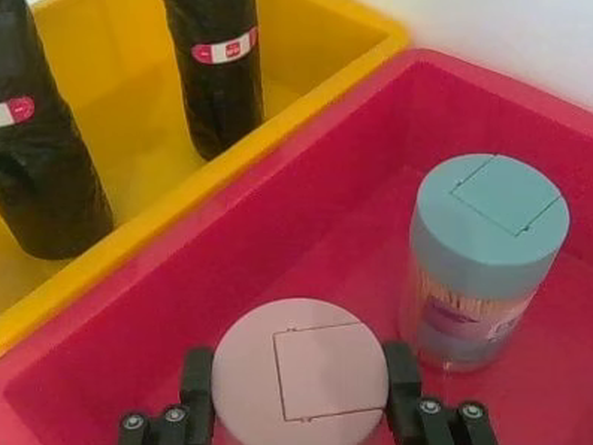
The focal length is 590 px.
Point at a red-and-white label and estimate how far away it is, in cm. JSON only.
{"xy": [221, 53], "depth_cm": 27.2}
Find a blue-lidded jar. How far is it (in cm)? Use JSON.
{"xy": [490, 220], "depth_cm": 19.0}
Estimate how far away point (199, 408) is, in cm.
14.8
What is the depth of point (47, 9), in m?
0.320
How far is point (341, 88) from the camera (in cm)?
26.2
